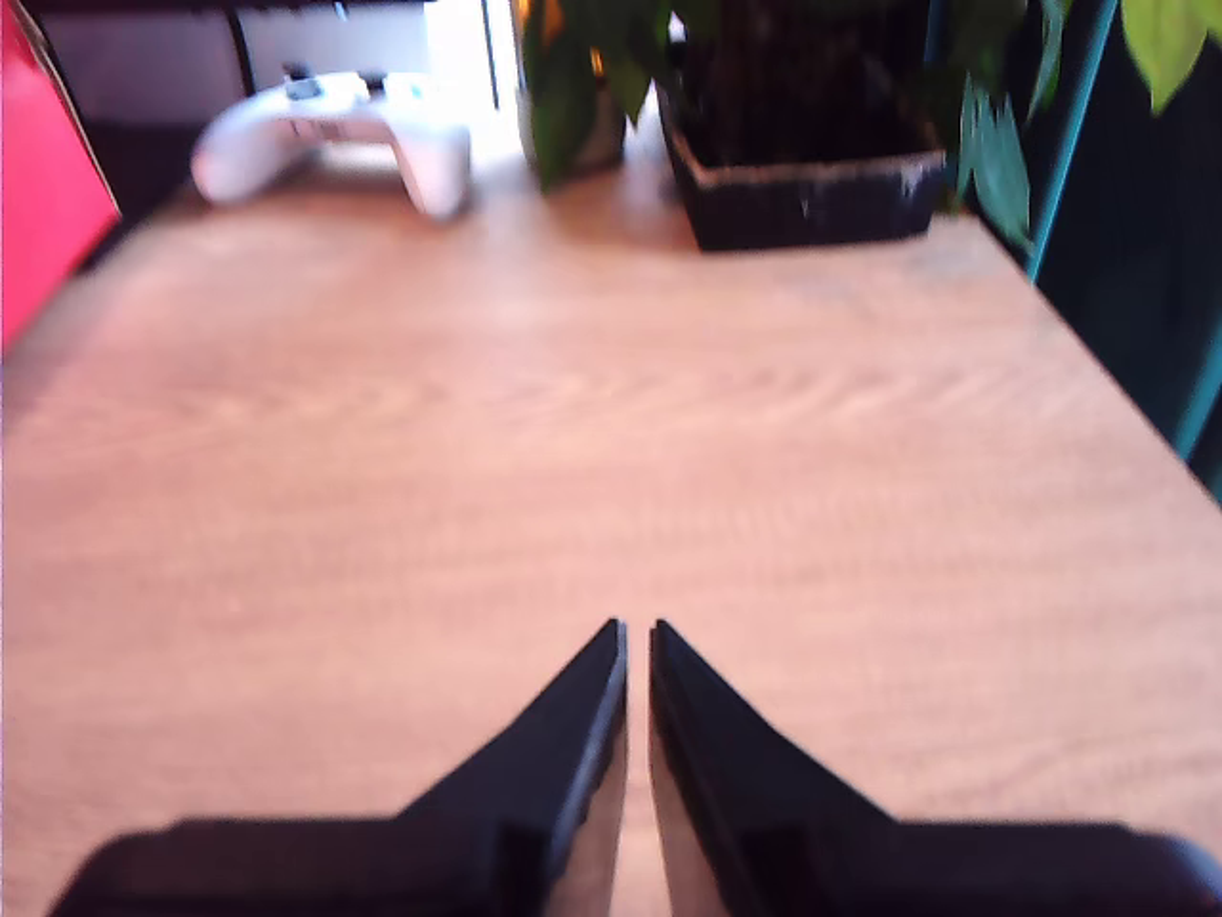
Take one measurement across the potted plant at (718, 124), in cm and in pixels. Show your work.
Real size ≈ 26.6 cm
Edges: (531, 124), (1018, 124)
Size in pixels = 1018 − 531 = 487 px
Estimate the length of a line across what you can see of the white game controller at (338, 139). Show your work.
Real size ≈ 14.5 cm
Edges: (207, 130), (468, 149)
Size in pixels = √((468 − 207)² + (149 − 130)²) = 262 px
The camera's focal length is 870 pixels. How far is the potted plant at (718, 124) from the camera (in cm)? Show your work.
Distance from the camera = focal length × real size ÷ size in pixels = 870 × 26.6 ÷ 487 = 47.5 cm
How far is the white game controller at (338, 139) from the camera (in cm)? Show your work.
Distance from the camera = focal length × real size ÷ size in pixels = 870 × 14.5 ÷ 262 = 48.1 cm
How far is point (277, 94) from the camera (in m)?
0.49
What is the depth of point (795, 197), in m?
0.41
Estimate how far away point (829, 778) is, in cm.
8.6
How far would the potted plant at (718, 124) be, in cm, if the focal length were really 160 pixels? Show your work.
Distance from the camera = focal length × real size ÷ size in pixels = 160 × 26.6 ÷ 487 = 8.7 cm
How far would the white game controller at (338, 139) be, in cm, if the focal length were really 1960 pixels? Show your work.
Distance from the camera = focal length × real size ÷ size in pixels = 1960 × 14.5 ÷ 262 = 108.5 cm
